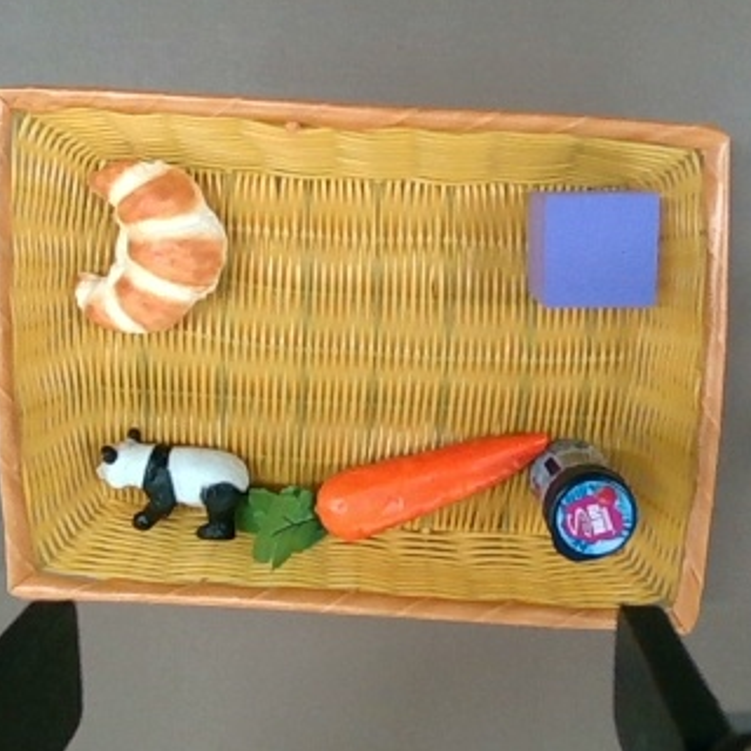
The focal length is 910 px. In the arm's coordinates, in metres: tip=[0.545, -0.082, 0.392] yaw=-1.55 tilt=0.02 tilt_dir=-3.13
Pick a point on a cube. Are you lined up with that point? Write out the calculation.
Cube: pixel (592, 240)
Where the gripper would land: (388, 346)
Gap right in the image ≈ 0.110 m
Gap up in the image ≈ 0.064 m
Image right, in the arm's axes = (cos(yaw), sin(yaw)) = (cos(-1.55), sin(-1.55)) = (0.021, -1.000)
Image up, in the arm's axes = (-sin(yaw), cos(yaw)) = (1.000, 0.021)
Move = gap right * image right + gap up * image up = 0.110 * (0.021, -1.000) + 0.064 * (1.000, 0.021) = (0.066, -0.109) m
Goal = tip + move = (0.545, -0.082) + (0.066, -0.109) = (0.611, -0.191) m
Distance to move = sqrt(0.066^2 + (-0.109)^2) = 0.127 m
Lined up (within 0.02 m)? 0.127 >= 0.02, so no
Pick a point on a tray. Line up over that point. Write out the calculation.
Tray: pixel (374, 327)
Where the gripper would land: (388, 346)
Gap right in the image ≈ -0.009 m
Gap up in the image ≈ 0.011 m
Image right, in the arm's axes = (cos(yaw), sin(yaw)) = (cos(-1.55), sin(-1.55)) = (0.021, -1.000)
Image up, in the arm's axes = (-sin(yaw), cos(yaw)) = (1.000, 0.021)
Move = gap right * image right + gap up * image up = -0.009 * (0.021, -1.000) + 0.011 * (1.000, 0.021) = (0.011, 0.009) m
Goal = tip + move = (0.545, -0.082) + (0.011, 0.009) = (0.556, -0.073) m
Distance to move = sqrt(0.011^2 + 0.009^2) = 0.014 m
Lined up before moving (within 0.02 m)? 0.014 < 0.02, so yes
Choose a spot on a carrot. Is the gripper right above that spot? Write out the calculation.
Carrot: pixel (383, 494)
Where the gripper would land: (388, 346)
Gap right in the image ≈ -0.004 m
Gap up in the image ≈ -0.083 m
Image right, in the arm's axes = (cos(yaw), sin(yaw)) = (cos(-1.55), sin(-1.55)) = (0.021, -1.000)
Image up, in the arm's axes = (-sin(yaw), cos(yaw)) = (1.000, 0.021)
Move = gap right * image right + gap up * image up = -0.004 * (0.021, -1.000) + (-0.083) * (1.000, 0.021) = (-0.083, 0.002) m
Goal = tip + move = (0.545, -0.082) + (-0.083, 0.002) = (0.462, -0.080) m
Distance to move = sqrt((-0.083)^2 + 0.002^2) = 0.083 m
Lined up (within 0.02 m)? 0.083 >= 0.02, so no
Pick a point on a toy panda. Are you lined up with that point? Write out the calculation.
Toy panda: pixel (174, 475)
Where the gripper would land: (388, 346)
Gap right in the image ≈ -0.125 m
Gap up in the image ≈ -0.070 m
Image right, in the arm's axes = (cos(yaw), sin(yaw)) = (cos(-1.55), sin(-1.55)) = (0.021, -1.000)
Image up, in the arm's axes = (-sin(yaw), cos(yaw)) = (1.000, 0.021)
Move = gap right * image right + gap up * image up = -0.125 * (0.021, -1.000) + (-0.070) * (1.000, 0.021) = (-0.073, 0.124) m
Goal = tip + move = (0.545, -0.082) + (-0.073, 0.124) = (0.472, 0.042) m
Distance to move = sqrt((-0.073)^2 + 0.124^2) = 0.144 m
Lined up (within 0.02 m)? 0.144 >= 0.02, so no
